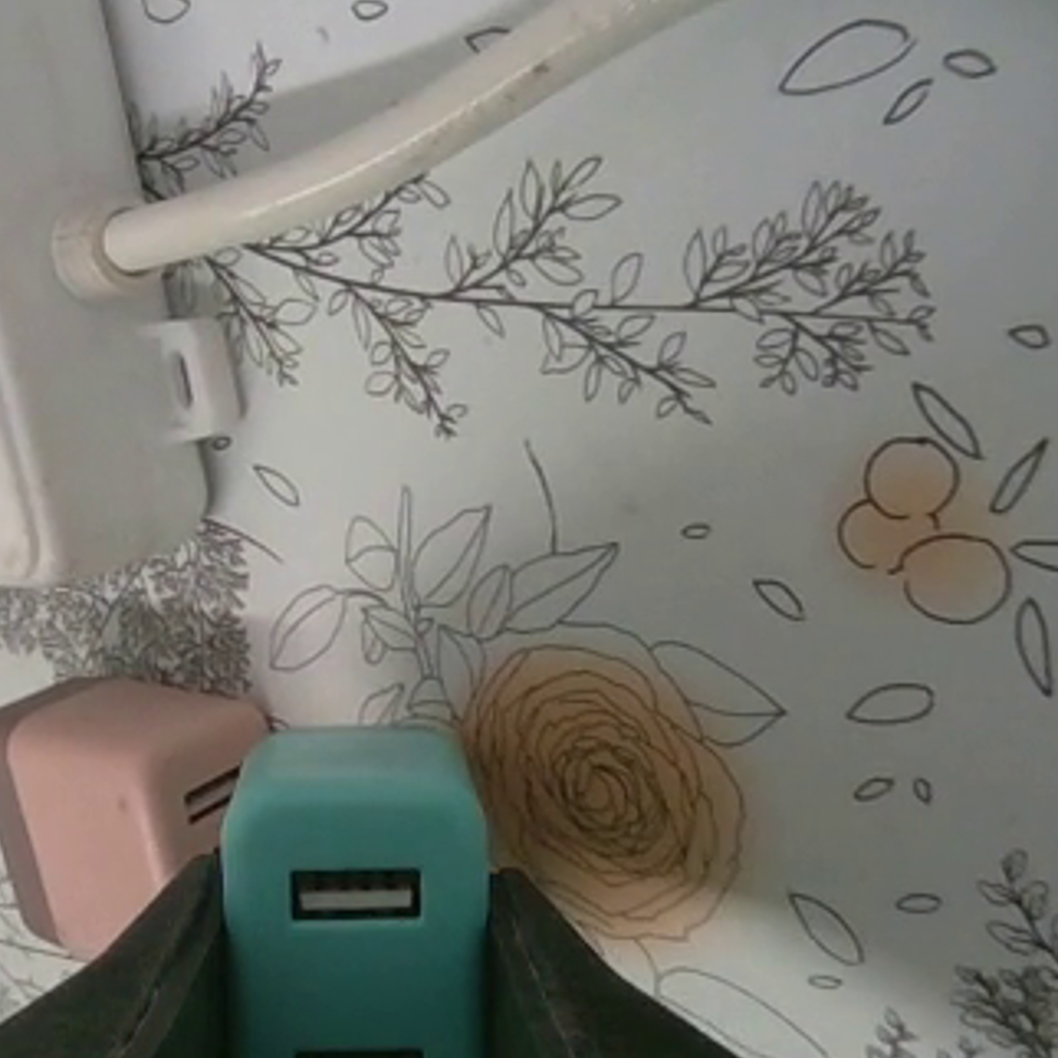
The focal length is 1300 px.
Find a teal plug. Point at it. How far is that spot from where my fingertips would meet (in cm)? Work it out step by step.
Where the fingertips would meet: at (362, 890), depth ≈ 14.9 cm
Teal plug: at (353, 826), depth ≈ 12.4 cm
Forward = object depth - fingertip depth = 12.4 - 14.9 = -2.5 cm
Right of the fingertips ≈ -0.1 cm
Down from the fingertips ≈ -0.9 cm
Distance = √(forward² + right² + down²) = √((-2.5)² + (-0.1)² + (-0.9)²) = 2.7 cm
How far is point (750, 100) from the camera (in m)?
0.11
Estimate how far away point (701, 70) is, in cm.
11.5
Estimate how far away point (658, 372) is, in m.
0.13
